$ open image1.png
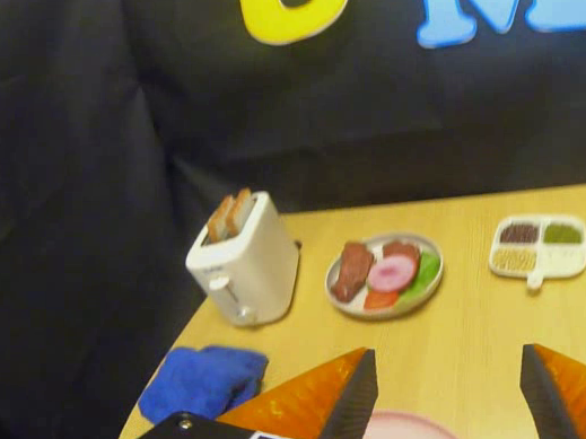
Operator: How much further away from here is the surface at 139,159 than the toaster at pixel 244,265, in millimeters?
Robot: 386
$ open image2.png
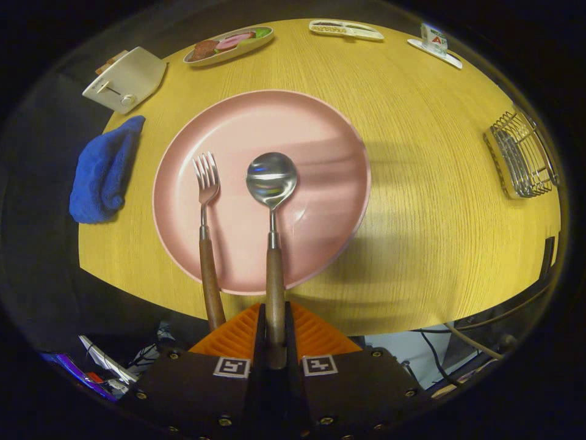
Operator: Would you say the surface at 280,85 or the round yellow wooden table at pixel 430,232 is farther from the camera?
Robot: surface at 280,85
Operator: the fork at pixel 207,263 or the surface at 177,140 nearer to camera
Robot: fork at pixel 207,263
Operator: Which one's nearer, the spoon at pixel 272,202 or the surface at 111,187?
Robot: spoon at pixel 272,202
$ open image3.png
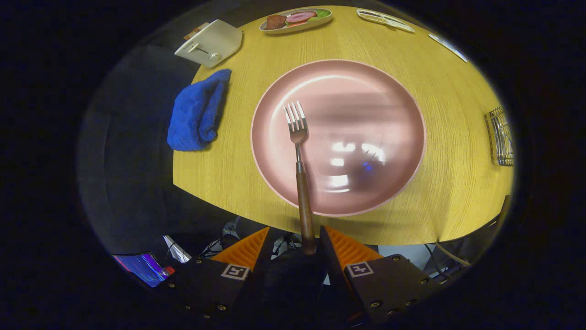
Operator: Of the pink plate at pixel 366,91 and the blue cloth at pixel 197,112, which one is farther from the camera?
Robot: blue cloth
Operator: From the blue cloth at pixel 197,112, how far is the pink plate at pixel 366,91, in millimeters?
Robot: 238
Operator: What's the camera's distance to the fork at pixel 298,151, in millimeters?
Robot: 160
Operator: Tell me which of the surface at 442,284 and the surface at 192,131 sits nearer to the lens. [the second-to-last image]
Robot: surface at 442,284
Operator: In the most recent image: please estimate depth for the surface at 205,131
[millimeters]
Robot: 199
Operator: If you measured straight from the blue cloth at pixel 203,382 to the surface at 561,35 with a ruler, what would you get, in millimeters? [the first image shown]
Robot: 859
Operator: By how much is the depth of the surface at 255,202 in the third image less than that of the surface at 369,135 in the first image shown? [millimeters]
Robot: 559
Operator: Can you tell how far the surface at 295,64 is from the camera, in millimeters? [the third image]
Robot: 180
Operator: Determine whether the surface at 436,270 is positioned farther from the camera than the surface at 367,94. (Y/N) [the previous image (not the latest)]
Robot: N
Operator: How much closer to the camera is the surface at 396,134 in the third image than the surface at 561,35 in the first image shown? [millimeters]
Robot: 332
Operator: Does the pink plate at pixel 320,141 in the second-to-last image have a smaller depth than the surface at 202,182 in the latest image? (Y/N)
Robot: Y
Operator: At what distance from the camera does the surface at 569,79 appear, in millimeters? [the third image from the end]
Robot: 504
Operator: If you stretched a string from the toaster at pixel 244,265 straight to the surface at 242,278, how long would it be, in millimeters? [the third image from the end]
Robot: 22
